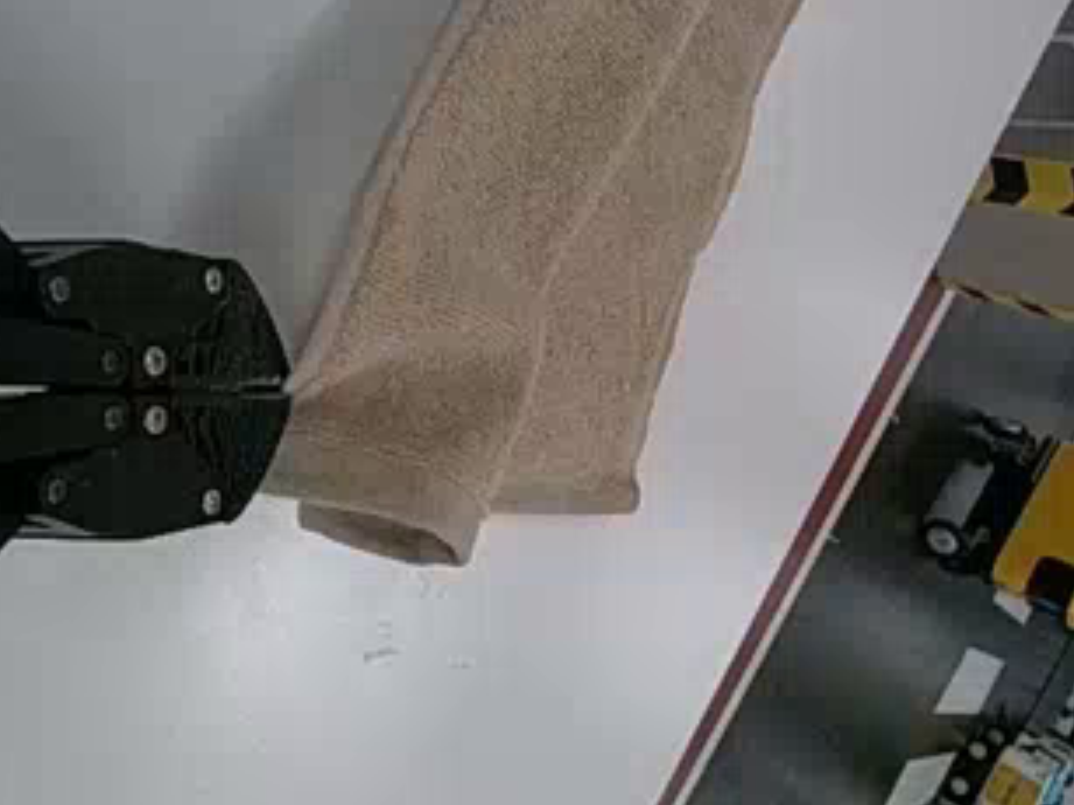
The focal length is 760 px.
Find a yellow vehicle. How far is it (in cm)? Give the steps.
Location: (1040, 519)
Endpoints: (1005, 588), (1073, 446)
Apparent size = √((1073 - 1005)² + (588 - 446)²) = 157 px
Physical size ≈ 71.3 cm
Distance = focal length × physical size / apparent size = 760 × 71.3 / 157 = 345.1 cm
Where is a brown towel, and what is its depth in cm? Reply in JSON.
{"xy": [543, 197], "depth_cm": 28.6}
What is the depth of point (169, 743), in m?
0.26
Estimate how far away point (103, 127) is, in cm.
19.3
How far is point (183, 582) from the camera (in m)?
0.24
